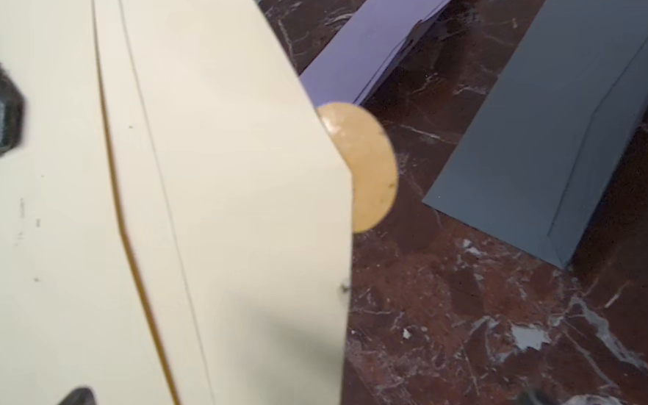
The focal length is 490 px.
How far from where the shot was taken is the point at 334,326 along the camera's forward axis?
111 mm

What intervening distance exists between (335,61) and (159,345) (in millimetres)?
445

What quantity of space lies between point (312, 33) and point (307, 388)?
531 millimetres

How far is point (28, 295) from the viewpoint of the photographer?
16.2 centimetres

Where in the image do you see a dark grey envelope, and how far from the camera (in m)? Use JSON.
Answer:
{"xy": [574, 123], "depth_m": 0.365}

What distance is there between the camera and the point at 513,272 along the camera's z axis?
342 millimetres

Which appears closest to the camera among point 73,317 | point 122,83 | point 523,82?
point 122,83

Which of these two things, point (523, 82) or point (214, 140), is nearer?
point (214, 140)

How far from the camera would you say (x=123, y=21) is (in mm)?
128

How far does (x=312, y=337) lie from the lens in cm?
11.4

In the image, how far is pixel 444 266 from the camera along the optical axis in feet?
1.210

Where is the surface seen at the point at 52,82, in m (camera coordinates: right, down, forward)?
(-0.084, -0.035, 0.145)

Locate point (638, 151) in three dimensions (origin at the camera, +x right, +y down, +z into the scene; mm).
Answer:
(207, -34, 336)

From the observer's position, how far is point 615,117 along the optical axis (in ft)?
1.149

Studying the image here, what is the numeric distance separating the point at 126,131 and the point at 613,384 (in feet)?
0.928

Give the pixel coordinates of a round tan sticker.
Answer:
(364, 167)

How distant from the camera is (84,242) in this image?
0.475 ft

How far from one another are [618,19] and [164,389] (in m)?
0.412

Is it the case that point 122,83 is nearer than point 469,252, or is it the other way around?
point 122,83
